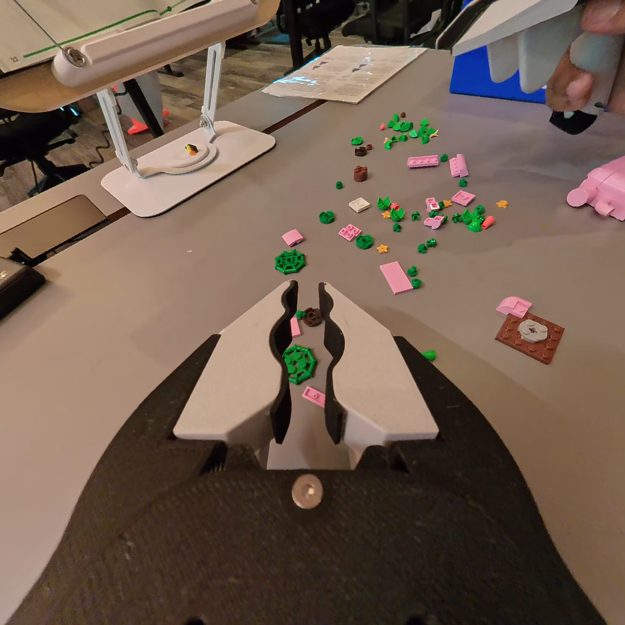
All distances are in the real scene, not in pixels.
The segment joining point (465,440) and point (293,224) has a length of 10.2 in.
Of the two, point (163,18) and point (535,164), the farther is point (535,164).
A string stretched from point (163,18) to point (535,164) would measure 15.3 in.
